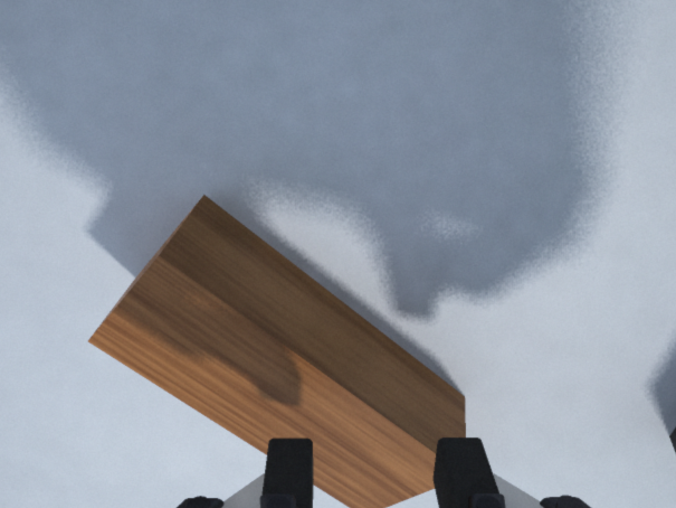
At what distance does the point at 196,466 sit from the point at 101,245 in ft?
0.345

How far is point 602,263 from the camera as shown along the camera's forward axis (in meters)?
0.119

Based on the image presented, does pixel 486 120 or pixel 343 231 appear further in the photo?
pixel 343 231

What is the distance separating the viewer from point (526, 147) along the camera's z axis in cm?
10.7

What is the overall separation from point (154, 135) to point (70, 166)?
0.026 meters

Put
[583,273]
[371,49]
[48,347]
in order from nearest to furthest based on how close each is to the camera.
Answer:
[371,49] → [583,273] → [48,347]

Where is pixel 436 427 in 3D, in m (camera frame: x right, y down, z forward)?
(0.025, 0.045, 0.136)

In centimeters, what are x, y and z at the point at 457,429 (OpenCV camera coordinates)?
(3.2, 4.7, 14.2)

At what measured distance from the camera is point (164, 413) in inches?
7.32

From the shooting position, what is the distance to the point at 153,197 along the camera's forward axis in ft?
0.427

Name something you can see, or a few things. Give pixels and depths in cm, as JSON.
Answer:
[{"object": "block", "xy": [282, 361], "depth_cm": 12.0}]

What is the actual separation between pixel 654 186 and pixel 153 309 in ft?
0.355

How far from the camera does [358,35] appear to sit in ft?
0.326

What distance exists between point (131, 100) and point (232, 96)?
0.024 m

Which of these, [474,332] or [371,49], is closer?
[371,49]

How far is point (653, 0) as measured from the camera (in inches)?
3.49

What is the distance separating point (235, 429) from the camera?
0.139m

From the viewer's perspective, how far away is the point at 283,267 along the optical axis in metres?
0.131
